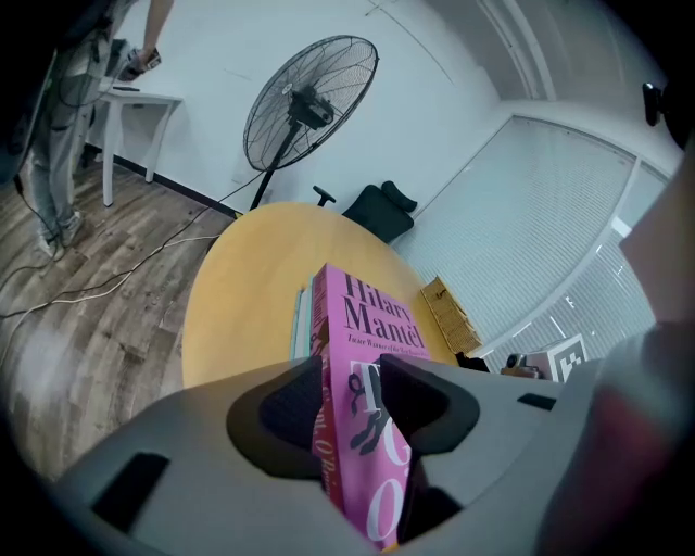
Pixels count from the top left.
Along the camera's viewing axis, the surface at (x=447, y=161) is 104 cm out.
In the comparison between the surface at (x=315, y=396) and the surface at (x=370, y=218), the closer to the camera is the surface at (x=315, y=396).
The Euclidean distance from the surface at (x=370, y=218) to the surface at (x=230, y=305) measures 127 cm.
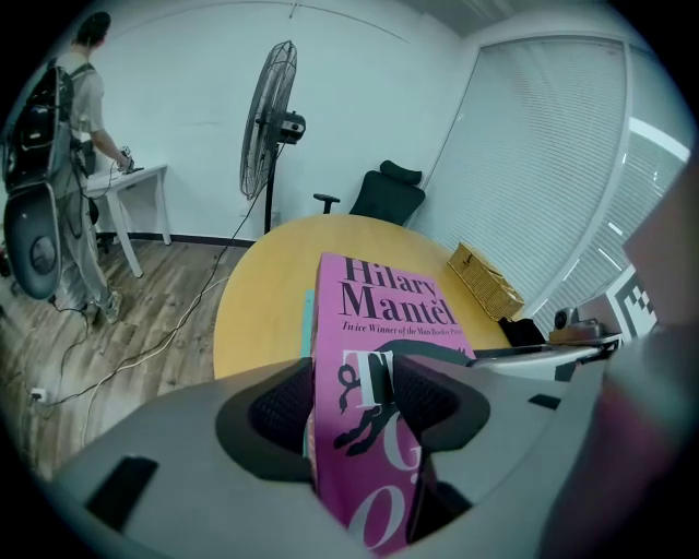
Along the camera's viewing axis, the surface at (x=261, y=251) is 30 cm out.
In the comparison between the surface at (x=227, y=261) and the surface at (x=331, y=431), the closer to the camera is the surface at (x=331, y=431).
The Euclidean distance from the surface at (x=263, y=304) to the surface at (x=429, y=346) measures 21 cm.
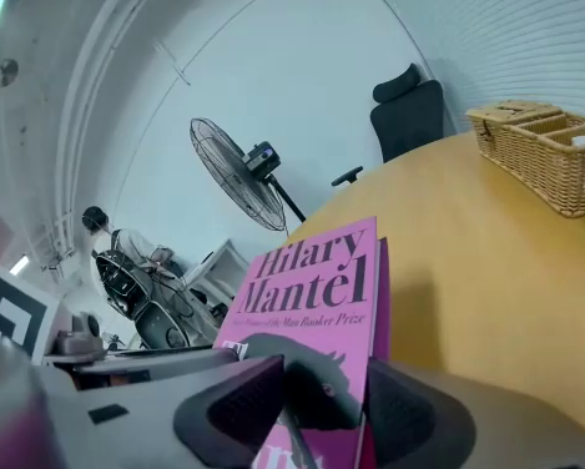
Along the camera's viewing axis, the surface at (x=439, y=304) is 14 cm out.
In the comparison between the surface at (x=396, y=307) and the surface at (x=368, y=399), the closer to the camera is the surface at (x=368, y=399).
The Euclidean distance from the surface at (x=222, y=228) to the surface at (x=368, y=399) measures 200 cm.
